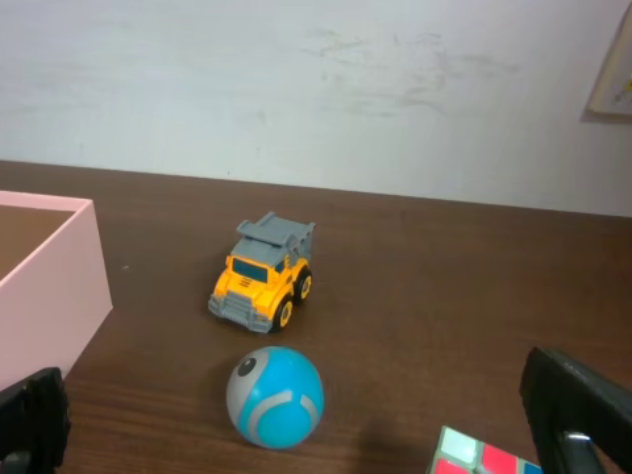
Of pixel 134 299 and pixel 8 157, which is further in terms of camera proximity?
pixel 8 157

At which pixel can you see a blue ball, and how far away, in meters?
[273,395], 0.236 meters

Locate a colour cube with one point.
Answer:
(486, 457)

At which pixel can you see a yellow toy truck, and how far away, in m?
(263,278), 0.334 m

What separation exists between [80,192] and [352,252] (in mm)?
362

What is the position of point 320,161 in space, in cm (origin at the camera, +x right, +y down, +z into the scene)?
(0.5, -10.7, 60.5)

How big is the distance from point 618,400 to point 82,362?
326mm

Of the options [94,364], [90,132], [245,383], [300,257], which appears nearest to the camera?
[245,383]

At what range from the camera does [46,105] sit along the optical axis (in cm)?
57.0

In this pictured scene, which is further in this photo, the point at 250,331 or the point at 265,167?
the point at 265,167

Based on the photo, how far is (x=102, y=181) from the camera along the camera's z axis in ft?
1.887

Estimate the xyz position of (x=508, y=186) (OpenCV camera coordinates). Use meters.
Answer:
(0.265, -0.070, 0.618)

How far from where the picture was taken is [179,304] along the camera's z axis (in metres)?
0.370

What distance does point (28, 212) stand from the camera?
1.000ft

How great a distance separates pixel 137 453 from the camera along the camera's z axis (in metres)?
0.249

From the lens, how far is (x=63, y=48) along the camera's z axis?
0.533m

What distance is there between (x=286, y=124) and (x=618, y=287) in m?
0.424

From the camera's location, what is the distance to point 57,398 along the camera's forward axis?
0.084m

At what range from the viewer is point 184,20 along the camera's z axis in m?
0.517

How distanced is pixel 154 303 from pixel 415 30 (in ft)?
1.399
